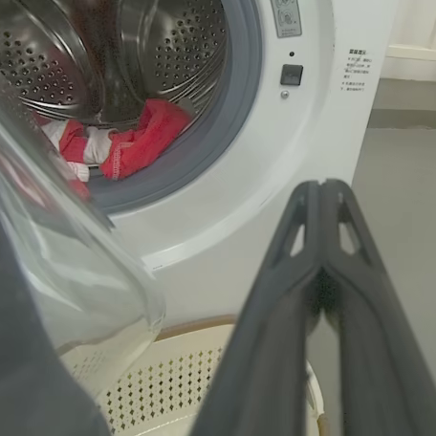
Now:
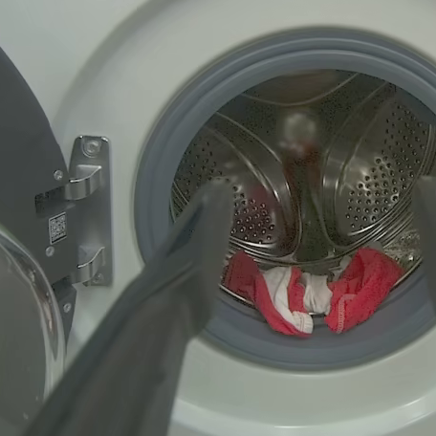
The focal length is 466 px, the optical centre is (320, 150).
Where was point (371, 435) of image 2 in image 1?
[160, 268]
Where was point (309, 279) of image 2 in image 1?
[93, 132]
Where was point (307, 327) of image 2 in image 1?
[82, 176]
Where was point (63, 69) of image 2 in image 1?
out of view
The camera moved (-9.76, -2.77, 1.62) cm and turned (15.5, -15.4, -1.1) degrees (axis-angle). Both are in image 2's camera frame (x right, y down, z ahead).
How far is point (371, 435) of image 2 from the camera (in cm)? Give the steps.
Same point in image 1: (160, 268)
Lens distortion: too large to triangulate
Depth ~ 47.8 cm
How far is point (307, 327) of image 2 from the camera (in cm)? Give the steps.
Same point in image 1: (82, 176)
Lens distortion: small
With the camera's turn undone = (82, 176) rotated by (-15.5, 15.4, 1.1) degrees = (215, 296)
Shift in x = 215 - 307 = -92 px
Pixels from centre = 215 - 320 = -105 px
Depth = (focal length * move right - pixels from centre * move ahead) / shift = (466 * (-9.76) - (-105) * 1.62) / (-92) = (-4548.16 - (-170.1)) / (-92) = -4378.06 / (-92) = 47.6 cm
